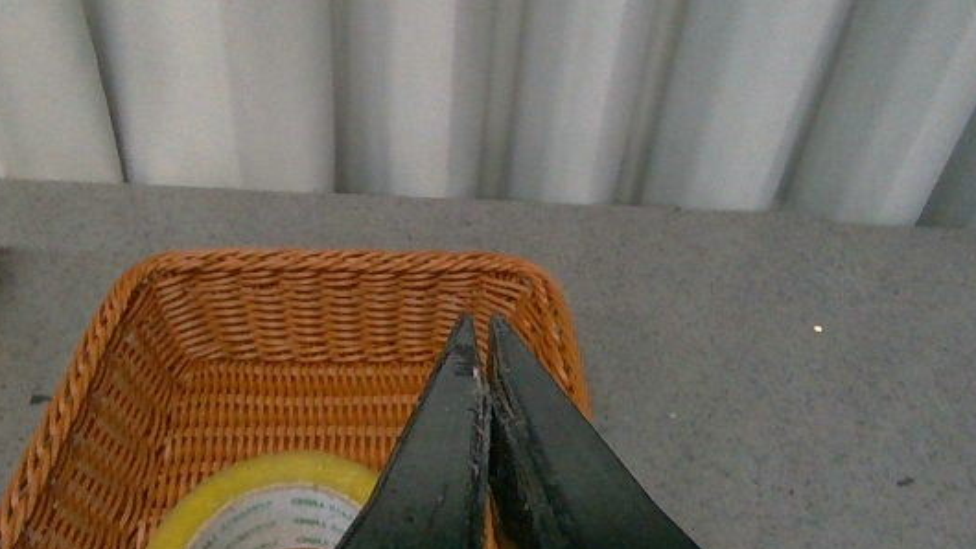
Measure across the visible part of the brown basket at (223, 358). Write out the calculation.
Actual span ≈ 26.4 cm
Edge pixels: (11, 479), (535, 266)
Apparent span = √((535 - 11)² + (479 - 266)²) = 566 px
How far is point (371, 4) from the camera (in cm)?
51.5
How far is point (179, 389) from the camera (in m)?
0.402
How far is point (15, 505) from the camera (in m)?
0.287
